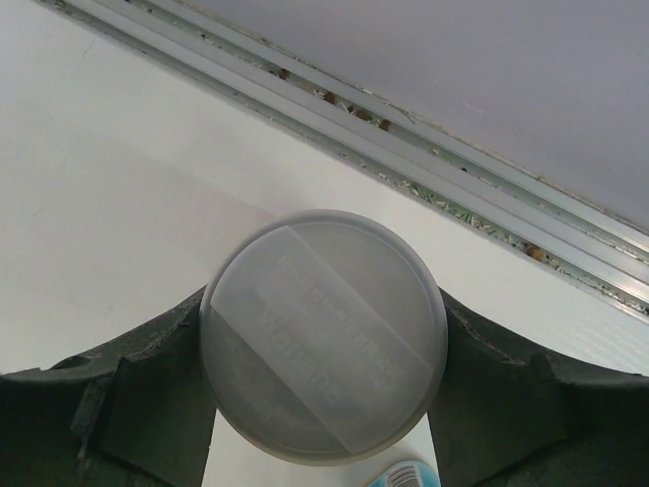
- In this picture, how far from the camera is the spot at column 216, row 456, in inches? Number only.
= 8.6
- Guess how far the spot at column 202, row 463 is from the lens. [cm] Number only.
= 10.7
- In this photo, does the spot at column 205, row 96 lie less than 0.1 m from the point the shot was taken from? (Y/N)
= N
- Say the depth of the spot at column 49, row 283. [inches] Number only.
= 9.5
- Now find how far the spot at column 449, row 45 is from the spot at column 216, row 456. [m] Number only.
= 0.279
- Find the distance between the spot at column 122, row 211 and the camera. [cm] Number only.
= 24.4
